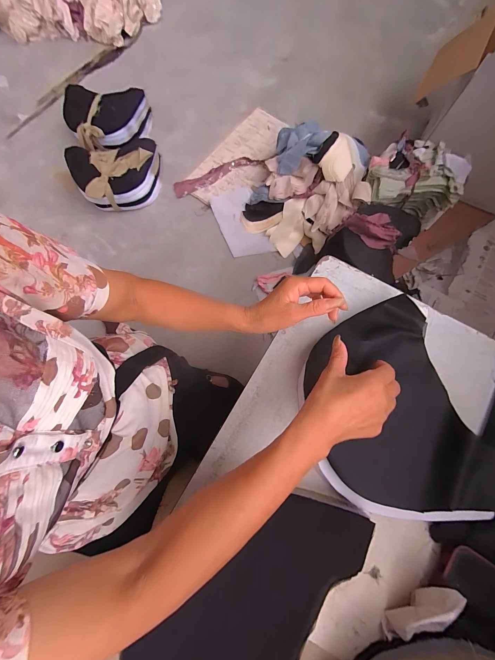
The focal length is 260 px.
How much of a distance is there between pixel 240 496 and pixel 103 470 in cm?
24.0

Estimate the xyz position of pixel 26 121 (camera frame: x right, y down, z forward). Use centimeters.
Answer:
(-90.3, -85.3, 105.5)

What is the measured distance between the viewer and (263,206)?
930mm

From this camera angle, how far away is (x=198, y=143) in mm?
1048

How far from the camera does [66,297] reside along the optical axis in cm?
24.9

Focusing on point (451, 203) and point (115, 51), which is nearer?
point (451, 203)

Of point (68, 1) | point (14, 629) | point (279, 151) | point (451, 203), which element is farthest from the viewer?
point (68, 1)

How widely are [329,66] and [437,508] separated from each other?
164.0cm

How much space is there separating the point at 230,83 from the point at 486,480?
1545mm

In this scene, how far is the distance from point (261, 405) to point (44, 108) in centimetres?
146.4

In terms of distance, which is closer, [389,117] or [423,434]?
[423,434]

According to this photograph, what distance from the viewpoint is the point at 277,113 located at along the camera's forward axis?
113.6 centimetres

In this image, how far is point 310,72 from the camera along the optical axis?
1162mm

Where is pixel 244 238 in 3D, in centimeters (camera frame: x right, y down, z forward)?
(-1.1, -33.1, 94.8)

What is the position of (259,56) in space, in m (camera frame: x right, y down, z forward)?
(0.056, -1.289, 1.228)

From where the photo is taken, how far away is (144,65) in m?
1.10

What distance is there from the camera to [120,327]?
48.7 centimetres

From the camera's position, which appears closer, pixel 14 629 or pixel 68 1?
pixel 14 629

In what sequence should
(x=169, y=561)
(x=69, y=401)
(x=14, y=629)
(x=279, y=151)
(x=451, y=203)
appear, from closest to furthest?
(x=14, y=629) < (x=169, y=561) < (x=69, y=401) < (x=451, y=203) < (x=279, y=151)

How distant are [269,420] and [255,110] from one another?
126.4 cm

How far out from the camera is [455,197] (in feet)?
2.67

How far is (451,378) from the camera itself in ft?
1.31

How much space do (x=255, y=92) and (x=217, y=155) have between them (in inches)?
14.90
